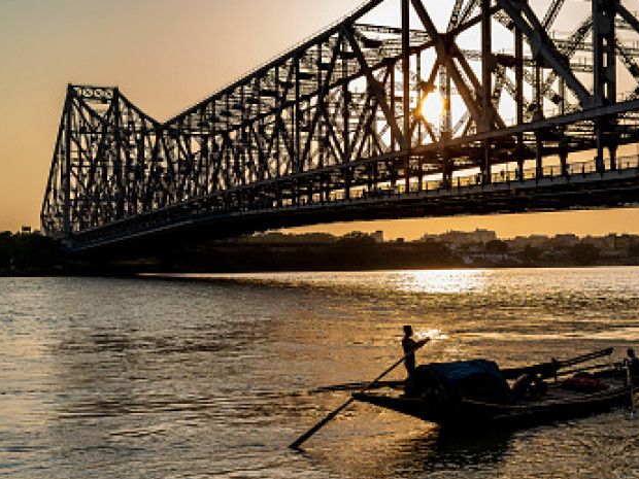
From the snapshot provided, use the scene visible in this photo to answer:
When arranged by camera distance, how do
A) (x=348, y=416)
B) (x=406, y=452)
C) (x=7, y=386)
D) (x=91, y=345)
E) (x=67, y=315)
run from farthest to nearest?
(x=67, y=315)
(x=91, y=345)
(x=7, y=386)
(x=348, y=416)
(x=406, y=452)

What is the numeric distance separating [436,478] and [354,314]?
50.7 metres

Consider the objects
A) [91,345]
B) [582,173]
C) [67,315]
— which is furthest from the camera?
[67,315]

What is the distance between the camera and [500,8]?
75.0 metres

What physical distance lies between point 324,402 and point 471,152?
5269cm

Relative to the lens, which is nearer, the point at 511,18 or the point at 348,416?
the point at 348,416

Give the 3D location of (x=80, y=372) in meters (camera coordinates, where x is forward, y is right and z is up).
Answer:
(39.74, -9.60, -5.35)

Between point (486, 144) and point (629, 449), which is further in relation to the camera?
point (486, 144)

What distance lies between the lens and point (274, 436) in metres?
25.5

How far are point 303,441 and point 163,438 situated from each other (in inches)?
148

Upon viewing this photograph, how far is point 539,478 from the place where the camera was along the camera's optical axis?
2151 cm

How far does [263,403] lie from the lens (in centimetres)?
3066

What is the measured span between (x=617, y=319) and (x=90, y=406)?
147 ft

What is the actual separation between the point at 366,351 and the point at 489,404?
19.4 metres

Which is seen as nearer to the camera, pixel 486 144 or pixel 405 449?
pixel 405 449

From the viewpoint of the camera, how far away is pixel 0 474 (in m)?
22.0

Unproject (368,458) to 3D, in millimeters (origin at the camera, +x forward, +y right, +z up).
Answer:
(23103, 1130, -5082)

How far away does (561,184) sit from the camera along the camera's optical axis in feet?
207

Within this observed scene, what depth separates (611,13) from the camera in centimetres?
6185

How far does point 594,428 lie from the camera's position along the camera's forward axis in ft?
87.2

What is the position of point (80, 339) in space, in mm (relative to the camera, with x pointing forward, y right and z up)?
(55580, -13425, -5628)

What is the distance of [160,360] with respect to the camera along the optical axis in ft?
144

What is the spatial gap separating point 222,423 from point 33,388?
1042 cm
